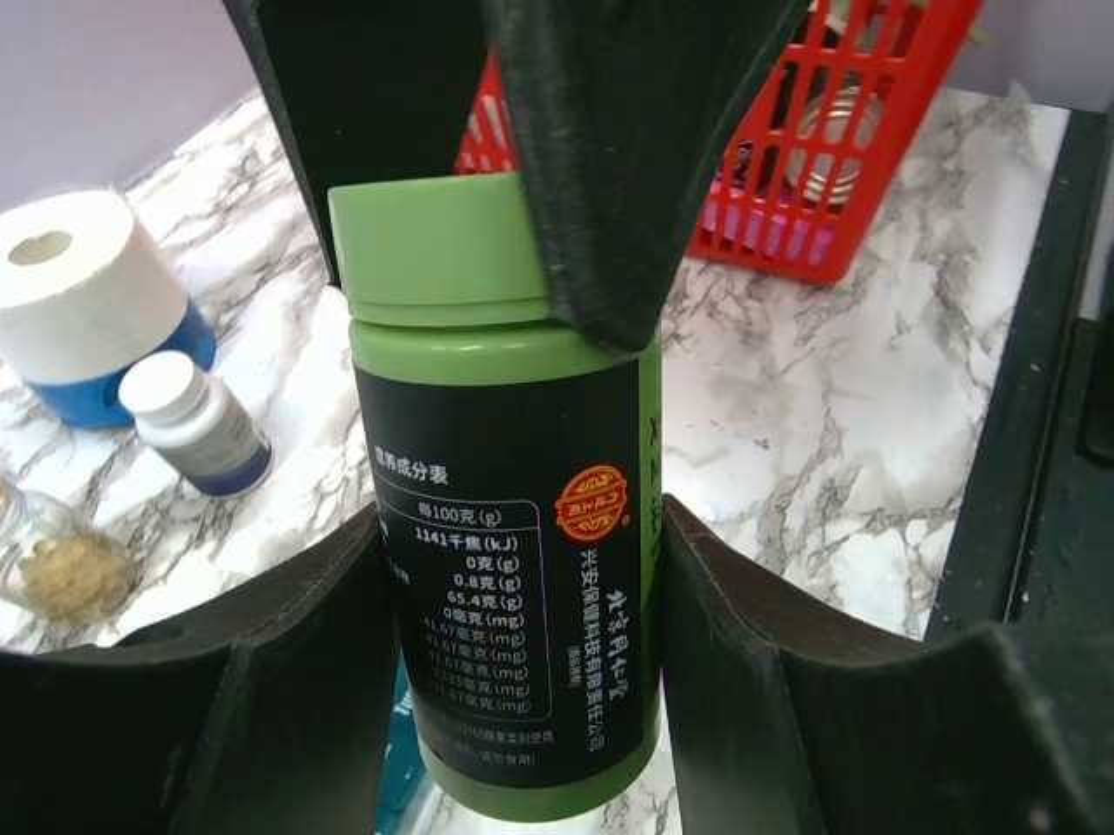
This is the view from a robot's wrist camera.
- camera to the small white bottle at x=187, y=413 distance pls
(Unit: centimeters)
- About 35.2 cm from the camera.
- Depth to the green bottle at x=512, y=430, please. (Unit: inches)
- The depth is 3.6 in.
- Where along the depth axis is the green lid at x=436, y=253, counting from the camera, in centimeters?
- Looks like 8.3 cm.
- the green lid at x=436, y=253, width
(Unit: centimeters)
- Around 1.8 cm, I'd say.
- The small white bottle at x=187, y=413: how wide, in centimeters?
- I'd estimate 4.8 cm.
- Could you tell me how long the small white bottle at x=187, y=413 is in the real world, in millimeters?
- Maybe 94 mm.
